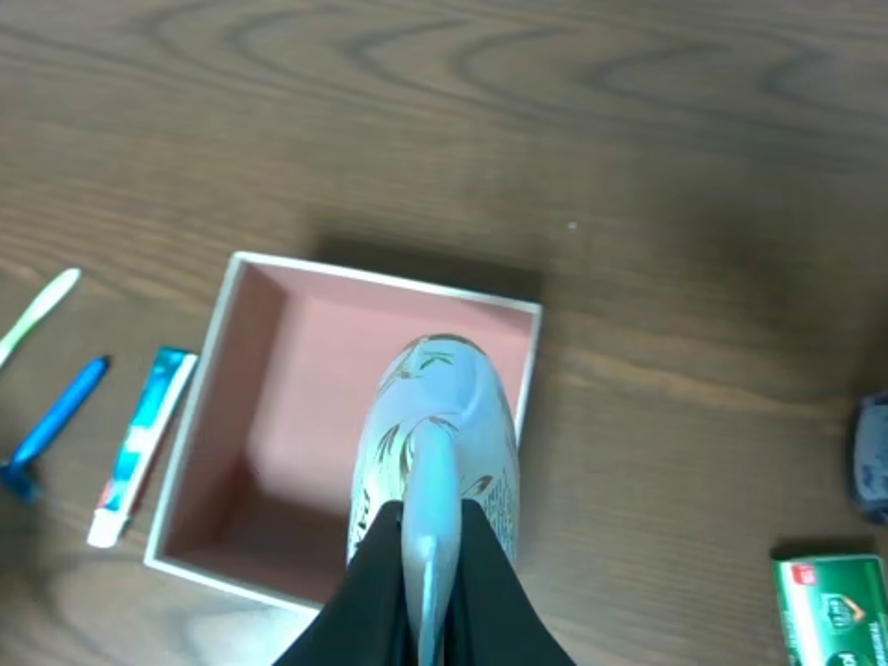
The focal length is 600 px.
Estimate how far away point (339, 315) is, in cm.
45.1
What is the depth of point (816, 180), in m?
0.43
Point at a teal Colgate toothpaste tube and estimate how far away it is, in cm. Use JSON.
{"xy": [174, 363], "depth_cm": 44.9}
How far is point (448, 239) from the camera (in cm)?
45.4
